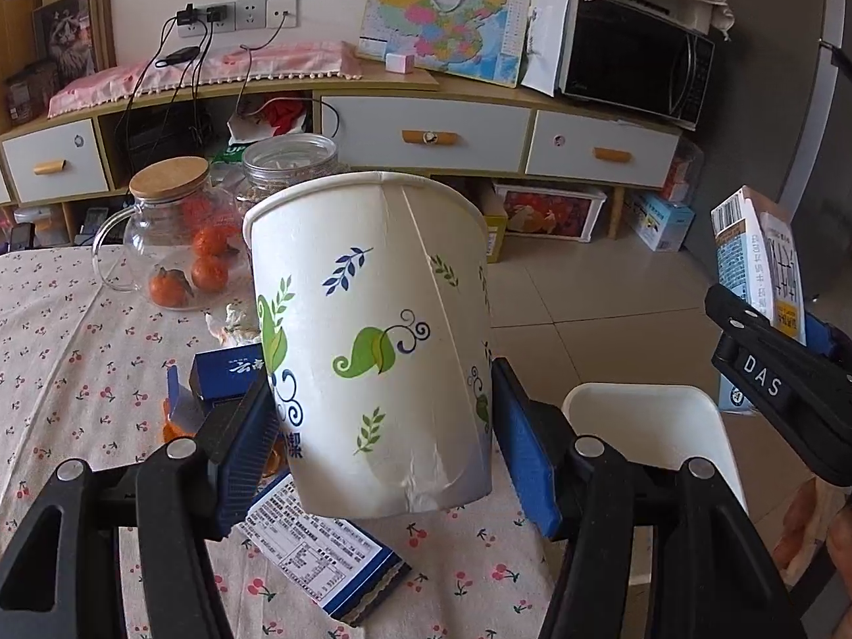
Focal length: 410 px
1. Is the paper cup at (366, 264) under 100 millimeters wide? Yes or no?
Yes.
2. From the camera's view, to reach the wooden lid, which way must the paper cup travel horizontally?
Left.
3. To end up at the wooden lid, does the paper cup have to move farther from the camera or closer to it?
Farther.
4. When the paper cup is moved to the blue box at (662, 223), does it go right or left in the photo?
Right.
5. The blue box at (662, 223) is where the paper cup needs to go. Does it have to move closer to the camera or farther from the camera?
Farther.
